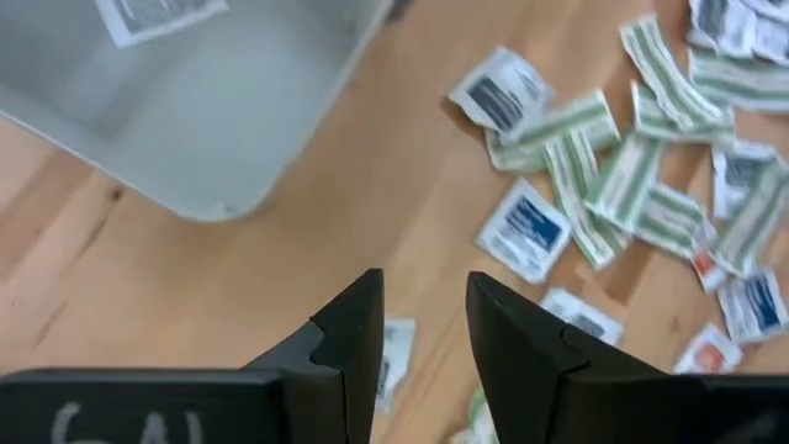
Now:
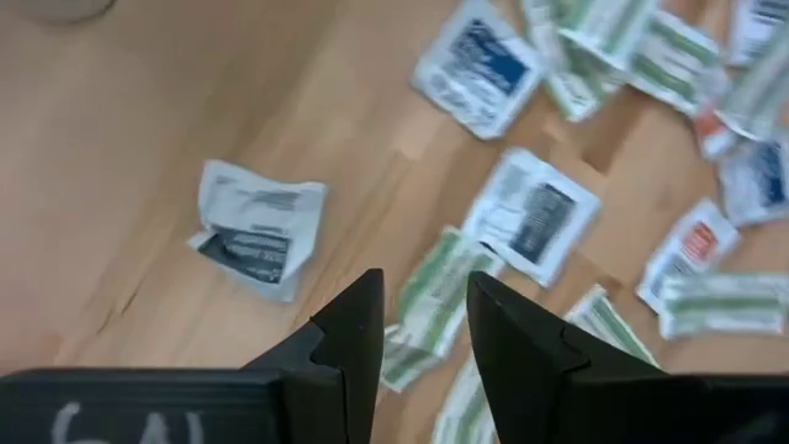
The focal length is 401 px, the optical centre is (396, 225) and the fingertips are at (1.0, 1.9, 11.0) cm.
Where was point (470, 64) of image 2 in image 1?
[519, 228]
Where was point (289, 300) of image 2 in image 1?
[386, 412]
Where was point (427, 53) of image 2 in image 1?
[489, 222]
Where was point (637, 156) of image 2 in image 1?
[650, 291]
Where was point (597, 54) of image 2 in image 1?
[612, 220]
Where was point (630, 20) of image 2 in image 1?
[636, 194]
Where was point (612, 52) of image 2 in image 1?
[623, 218]
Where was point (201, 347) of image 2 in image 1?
out of view
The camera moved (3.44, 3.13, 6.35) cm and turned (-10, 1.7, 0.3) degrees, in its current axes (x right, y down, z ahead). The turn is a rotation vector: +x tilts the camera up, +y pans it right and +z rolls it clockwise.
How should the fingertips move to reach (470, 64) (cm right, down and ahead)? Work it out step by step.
In image 1: (519, 228)
Lens distortion: small
Without the rotation = (519, 228) rotated by (10, -1.7, -0.3) degrees = (508, 157)
Parallax in y = 157 - 64 = 93 px
Pixels from centre = 157 - 225 = -68 px
Depth = (focal length * move down - pixels from centre * move ahead) / parallax = (401 * 3.13 - (-68) * 6.35) / 93 = (1255.13 - (-431.8)) / 93 = 1686.93 / 93 = 18.1 cm
Right of the camera = (x - centre x) * depth / focal length = (470 - 396) * 18.1 / 401 = 3.3 cm
Down from the camera = (y - centre y) * depth / focal length = (64 - 225) * 18.1 / 401 = -7.3 cm
Offset = (right, down, depth) - fingertips = (3.3, -7.3, 18.1) - (1.0, 1.9, 11.0) = (2.3, -9.2, 7.1) cm
Would the fingertips close on that exact spot? no
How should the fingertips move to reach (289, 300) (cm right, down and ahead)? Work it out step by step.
In image 1: (386, 412)
Lens distortion: small
Without the rotation = (386, 412) rotated by (10, -1.7, -0.3) degrees = (376, 333)
Parallax in x = 376 - 289 = 87 px
Pixels from centre = 376 - 396 = -20 px
Depth = (focal length * move right - pixels from centre * move ahead) / parallax = (401 * 3.44 - (-20) * 6.35) / 87 = (1379.44 - (-127)) / 87 = 1506.44 / 87 = 17.3 cm
Right of the camera = (x - centre x) * depth / focal length = (289 - 396) * 17.3 / 401 = -4.6 cm
Down from the camera = (y - centre y) * depth / focal length = (300 - 225) * 17.3 / 401 = 3.2 cm
Offset = (right, down, depth) - fingertips = (-4.6, 3.2, 17.3) - (1.0, 1.9, 11.0) = (-5.6, 1.3, 6.3) cm
Would the fingertips close on that exact spot? no
